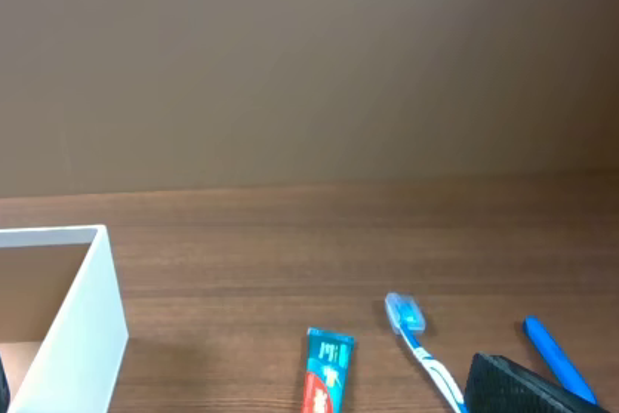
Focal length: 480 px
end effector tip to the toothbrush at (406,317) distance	31 cm
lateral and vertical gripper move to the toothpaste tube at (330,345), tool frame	right 6 cm and down 17 cm
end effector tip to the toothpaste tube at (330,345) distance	27 cm
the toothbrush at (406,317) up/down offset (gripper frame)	down 17 cm
